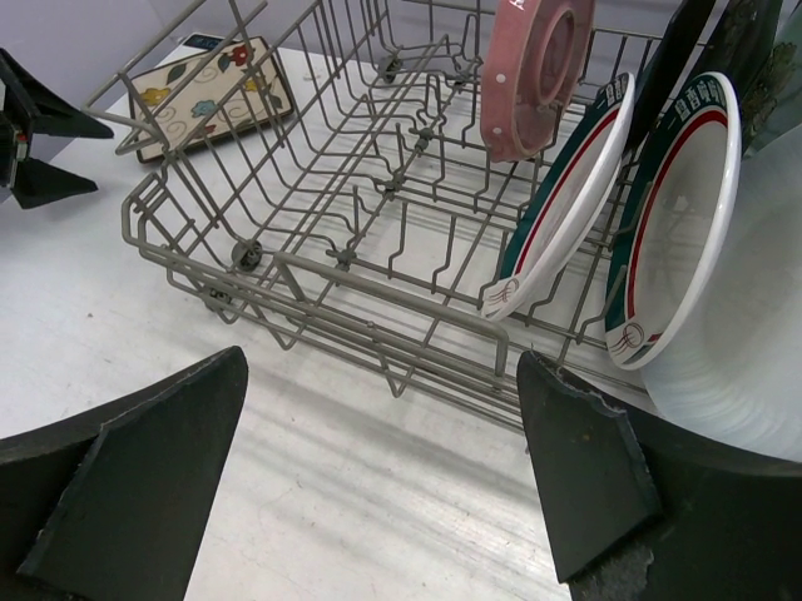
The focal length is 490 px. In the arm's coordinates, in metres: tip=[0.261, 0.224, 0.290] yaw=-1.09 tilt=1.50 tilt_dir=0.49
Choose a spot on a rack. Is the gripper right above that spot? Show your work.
Rack: at (346, 226)
Going straight down, the gripper lands at: (440, 532)
Gap right in the image: about -0.087 m
Gap up in the image: about 0.294 m
Image right, in the arm's axes = (cos(yaw), sin(yaw)) = (cos(-1.09), sin(-1.09)) = (0.462, -0.887)
Image up, in the arm's axes = (-sin(yaw), cos(yaw)) = (0.887, 0.462)
Move = gap right * image right + gap up * image up = -0.087 * (0.462, -0.887) + 0.294 * (0.887, 0.462) = (0.221, 0.213) m
Goal = tip + move = (0.261, 0.224) + (0.221, 0.213) = (0.482, 0.437) m
Length of the move = sqrt(0.221^2 + 0.213^2) = 0.307 m
Lined up (within 0.02 m)? 0.307 >= 0.02, so no
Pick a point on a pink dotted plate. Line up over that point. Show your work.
Pink dotted plate: at (539, 43)
Going straight down, the gripper lands at: (440, 532)
Gap right in the image: about 0.102 m
Gap up in the image: about 0.319 m
Image right, in the arm's axes = (cos(yaw), sin(yaw)) = (cos(-1.09), sin(-1.09)) = (0.462, -0.887)
Image up, in the arm's axes = (-sin(yaw), cos(yaw)) = (0.887, 0.462)
Move = gap right * image right + gap up * image up = 0.102 * (0.462, -0.887) + 0.319 * (0.887, 0.462) = (0.330, 0.057) m
Goal = tip + move = (0.261, 0.224) + (0.330, 0.057) = (0.591, 0.281) m
Length of the move = sqrt(0.330^2 + 0.057^2) = 0.335 m
Already lined up (within 0.02 m)? 0.335 >= 0.02, so no
